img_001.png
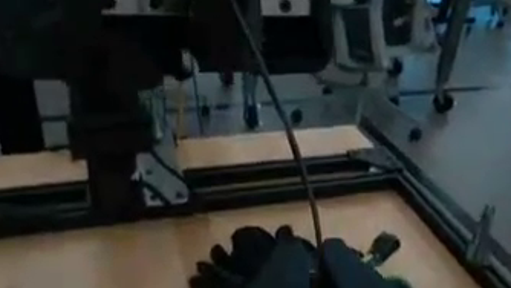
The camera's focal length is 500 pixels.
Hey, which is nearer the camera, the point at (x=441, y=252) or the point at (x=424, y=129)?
The point at (x=441, y=252) is closest.
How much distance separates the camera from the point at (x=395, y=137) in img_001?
It's about 2.53m away.
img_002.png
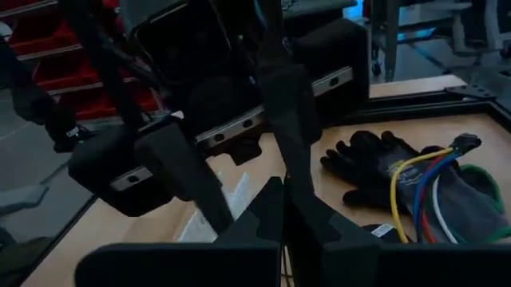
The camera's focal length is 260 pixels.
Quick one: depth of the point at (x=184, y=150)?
0.14m from the camera.
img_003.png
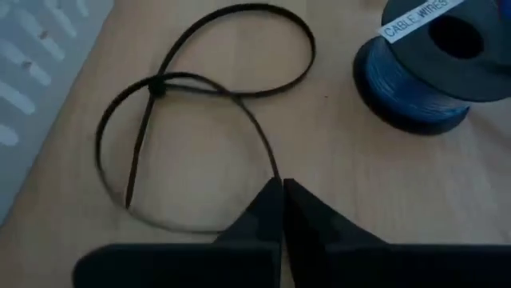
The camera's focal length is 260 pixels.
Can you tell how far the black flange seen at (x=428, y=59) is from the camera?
Approximately 0.12m.
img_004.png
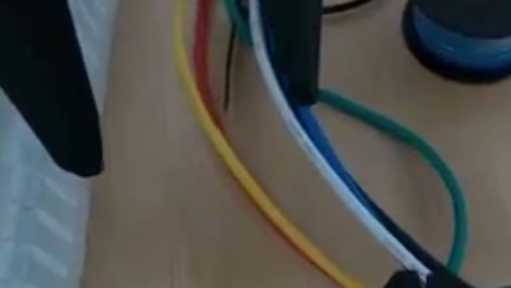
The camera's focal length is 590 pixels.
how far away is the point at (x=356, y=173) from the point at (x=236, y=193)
About 0.05m, straight-line.
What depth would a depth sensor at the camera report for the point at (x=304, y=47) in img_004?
Maybe 0.12m.
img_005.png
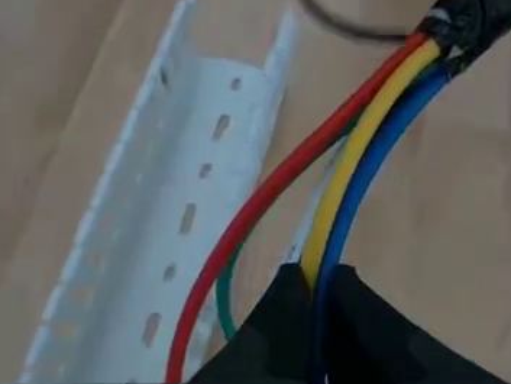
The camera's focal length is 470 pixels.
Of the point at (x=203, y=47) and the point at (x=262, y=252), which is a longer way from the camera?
The point at (x=203, y=47) is deeper.
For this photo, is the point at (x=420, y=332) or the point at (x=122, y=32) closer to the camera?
Closer: the point at (x=420, y=332)
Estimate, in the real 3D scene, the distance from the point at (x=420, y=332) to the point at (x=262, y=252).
They're about 0.15m apart.
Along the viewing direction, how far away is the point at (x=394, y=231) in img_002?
The point at (x=394, y=231) in img_002 sits about 0.27m away.
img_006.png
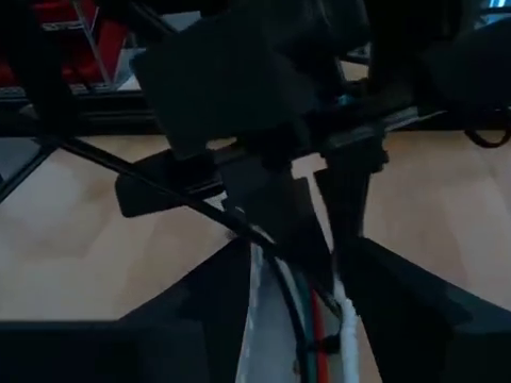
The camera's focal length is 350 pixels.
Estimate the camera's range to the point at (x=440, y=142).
Depth: 0.31m.
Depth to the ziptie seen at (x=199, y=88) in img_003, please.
Looks like 0.14m.
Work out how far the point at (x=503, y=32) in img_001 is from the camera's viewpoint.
That's 4.37m.
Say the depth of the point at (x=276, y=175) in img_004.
0.26m or so.
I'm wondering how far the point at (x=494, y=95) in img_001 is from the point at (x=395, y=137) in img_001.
1.01m
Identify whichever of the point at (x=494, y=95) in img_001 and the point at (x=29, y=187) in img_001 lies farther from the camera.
Farther: the point at (x=494, y=95) in img_001
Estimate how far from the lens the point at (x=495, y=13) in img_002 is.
Around 1.57m.
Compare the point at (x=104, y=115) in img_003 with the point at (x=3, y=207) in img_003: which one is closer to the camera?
Should be the point at (x=3, y=207) in img_003.
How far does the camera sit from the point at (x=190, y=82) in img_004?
It's about 0.29m away.
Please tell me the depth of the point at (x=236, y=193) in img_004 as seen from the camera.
It's about 0.26m away.
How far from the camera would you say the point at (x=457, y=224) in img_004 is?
That's 0.23m.
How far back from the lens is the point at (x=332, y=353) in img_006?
The depth is 0.18m.
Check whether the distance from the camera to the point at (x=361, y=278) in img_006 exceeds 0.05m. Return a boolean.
True
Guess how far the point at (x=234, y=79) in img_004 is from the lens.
Close to 0.29m.
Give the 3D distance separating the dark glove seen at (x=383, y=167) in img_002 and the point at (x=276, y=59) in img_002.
Looks like 0.30m.
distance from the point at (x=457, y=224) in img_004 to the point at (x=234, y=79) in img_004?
The distance is about 0.13m.
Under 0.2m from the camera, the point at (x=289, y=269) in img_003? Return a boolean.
True
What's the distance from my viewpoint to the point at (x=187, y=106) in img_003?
It's 0.13m away.
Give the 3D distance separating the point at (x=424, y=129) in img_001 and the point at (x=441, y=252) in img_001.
Around 2.19m.
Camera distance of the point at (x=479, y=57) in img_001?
3.74m or so.
